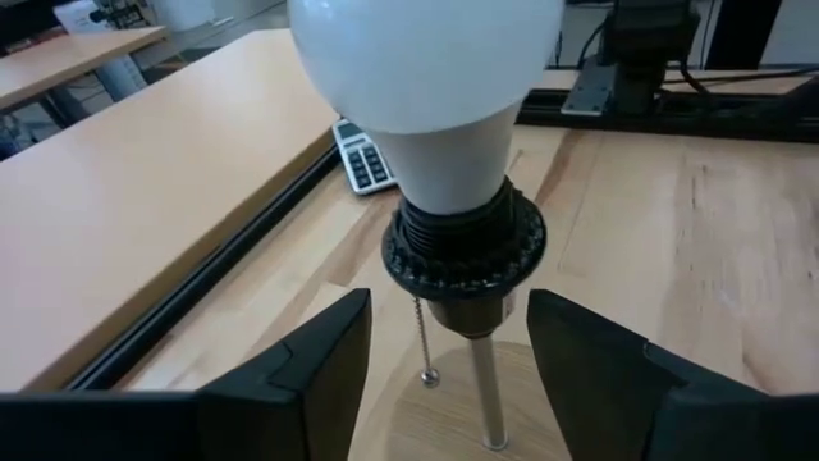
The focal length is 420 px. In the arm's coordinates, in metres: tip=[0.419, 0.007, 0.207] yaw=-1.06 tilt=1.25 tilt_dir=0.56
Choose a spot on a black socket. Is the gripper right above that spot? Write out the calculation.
Black socket: at (462, 237)
Spot straight below the gripper: below the picture
Offset right in the picture ≈ 0.005 m
Offset up in the picture ≈ 0.015 m
Picture right, in the arm's axes = (cos(yaw), sin(yaw)) = (cos(-1.06), sin(-1.06)) = (0.489, -0.872)
Picture up, in the arm's axes = (-sin(yaw), cos(yaw)) = (0.872, 0.489)
Move = offset right · picture right + offset up · picture up = 0.005 · (0.489, -0.872) + 0.015 · (0.872, 0.489) = (0.016, 0.003) m
Goal = tip + move = (0.419, 0.007) + (0.016, 0.003) = (0.435, 0.010) m
Length of the move = √(0.016² + 0.003²) = 0.016 m
Lined up (within 0.02 m)? 0.016 < 0.02, so yes
